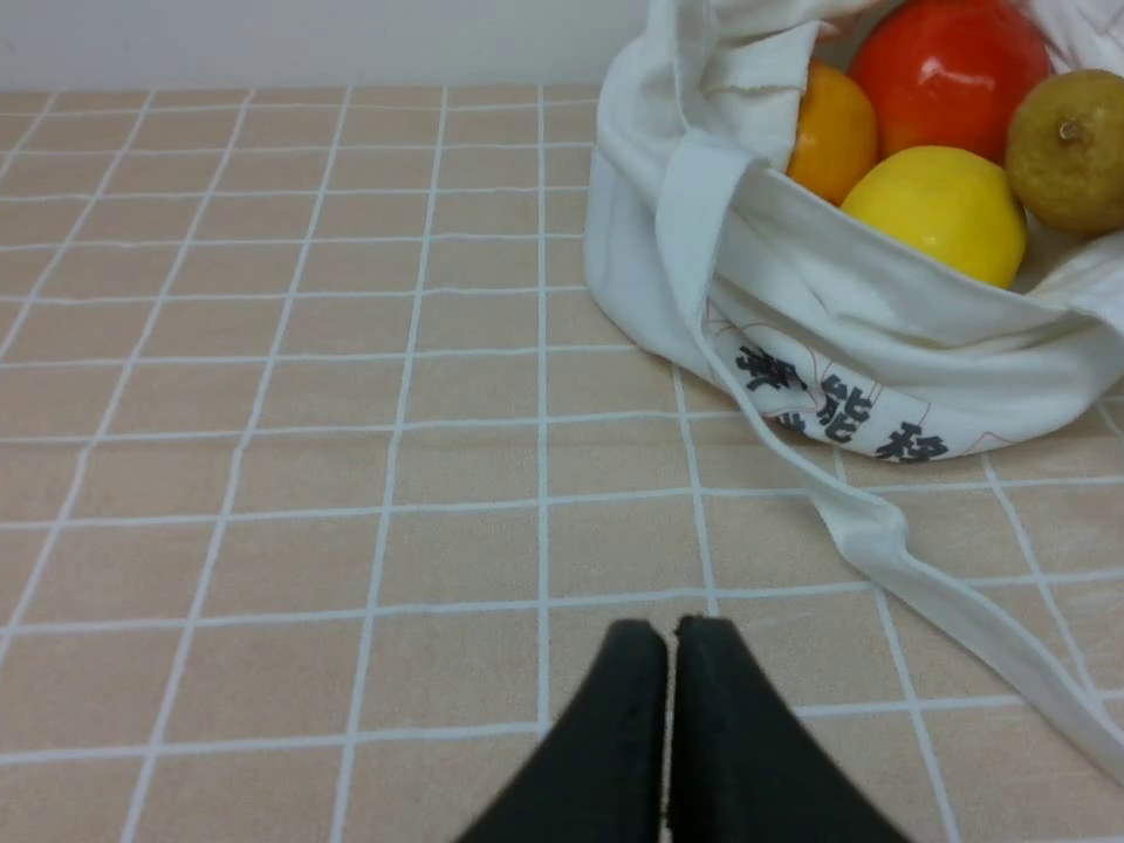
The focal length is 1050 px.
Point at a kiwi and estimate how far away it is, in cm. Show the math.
Location: (1085, 142)
Opposite edges: (1085, 69), (1085, 235)
Size in the image = 235 - 69 = 166 px
Actual size ≈ 5.2 cm
Distance = focal length · actual size / size in the image = 1050 · 5.2 / 166 = 32.9 cm
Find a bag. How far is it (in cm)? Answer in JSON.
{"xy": [867, 349], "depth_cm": 32.8}
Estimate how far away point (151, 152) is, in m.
0.494
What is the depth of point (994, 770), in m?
0.269
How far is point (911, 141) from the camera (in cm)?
38.9
